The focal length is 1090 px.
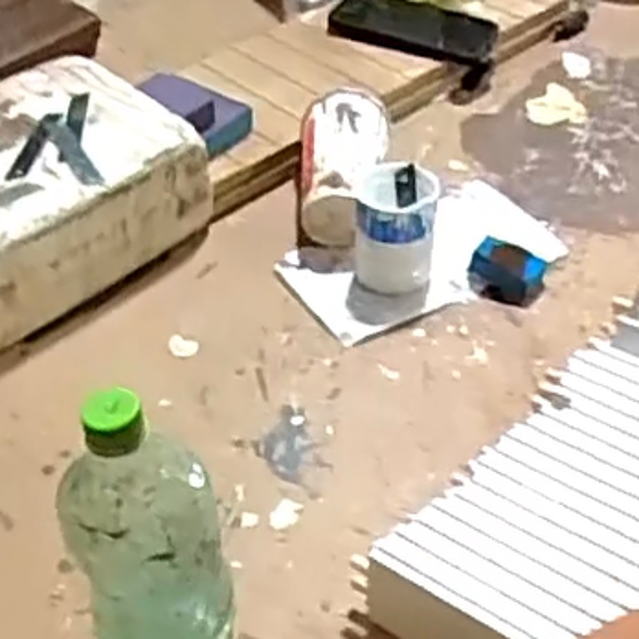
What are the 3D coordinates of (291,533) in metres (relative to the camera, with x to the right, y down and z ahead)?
(-0.019, 0.145, 0.727)

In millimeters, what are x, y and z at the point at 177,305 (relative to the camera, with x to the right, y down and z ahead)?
(-119, -11, 908)

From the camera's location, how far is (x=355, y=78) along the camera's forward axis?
1166mm

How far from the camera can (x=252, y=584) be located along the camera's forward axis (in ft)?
2.269

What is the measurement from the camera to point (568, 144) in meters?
1.117

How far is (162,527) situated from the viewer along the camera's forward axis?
546 millimetres

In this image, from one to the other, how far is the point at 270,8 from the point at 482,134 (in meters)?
0.390

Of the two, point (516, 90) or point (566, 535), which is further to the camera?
point (516, 90)

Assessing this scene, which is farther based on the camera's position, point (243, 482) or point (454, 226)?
point (454, 226)

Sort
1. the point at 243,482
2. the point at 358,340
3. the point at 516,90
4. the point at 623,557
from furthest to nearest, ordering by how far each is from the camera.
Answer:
the point at 516,90
the point at 358,340
the point at 243,482
the point at 623,557

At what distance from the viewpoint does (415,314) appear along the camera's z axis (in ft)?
2.963

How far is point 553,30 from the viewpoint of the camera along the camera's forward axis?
4.239 feet

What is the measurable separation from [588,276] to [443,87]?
1.095 ft

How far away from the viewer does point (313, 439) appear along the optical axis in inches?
31.13

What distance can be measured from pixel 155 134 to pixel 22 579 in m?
0.401

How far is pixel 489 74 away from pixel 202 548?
0.782 meters

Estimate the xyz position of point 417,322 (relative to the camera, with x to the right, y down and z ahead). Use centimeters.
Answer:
(8.0, 0.3, 89.6)

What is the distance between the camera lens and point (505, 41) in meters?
1.232

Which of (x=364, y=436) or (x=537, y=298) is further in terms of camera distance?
(x=537, y=298)

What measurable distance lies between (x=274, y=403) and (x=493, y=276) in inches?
9.13

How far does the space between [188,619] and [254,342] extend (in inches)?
11.98

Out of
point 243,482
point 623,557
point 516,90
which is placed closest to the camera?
point 623,557

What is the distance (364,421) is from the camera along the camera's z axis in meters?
0.802
